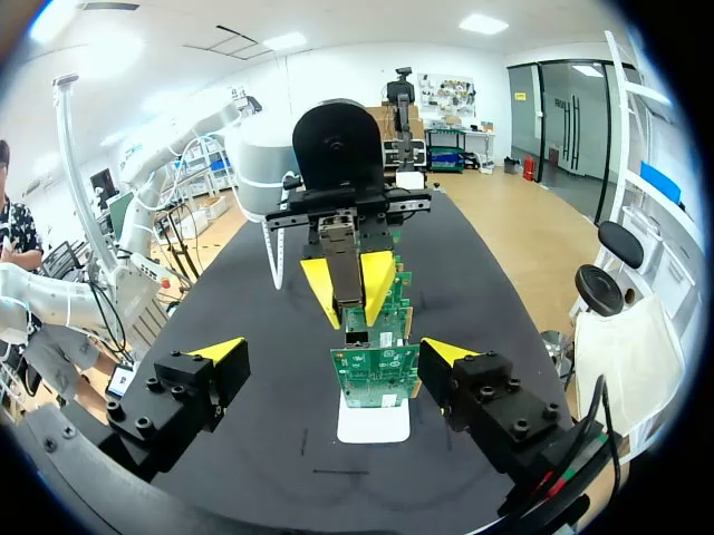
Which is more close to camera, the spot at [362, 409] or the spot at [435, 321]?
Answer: the spot at [362, 409]
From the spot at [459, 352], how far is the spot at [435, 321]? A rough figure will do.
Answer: ~26cm
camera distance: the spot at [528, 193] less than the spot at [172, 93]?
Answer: yes
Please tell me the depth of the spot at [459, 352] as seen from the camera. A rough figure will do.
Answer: ~9cm
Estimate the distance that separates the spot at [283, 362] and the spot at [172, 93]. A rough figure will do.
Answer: ~598cm
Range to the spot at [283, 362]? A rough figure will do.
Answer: ~30cm
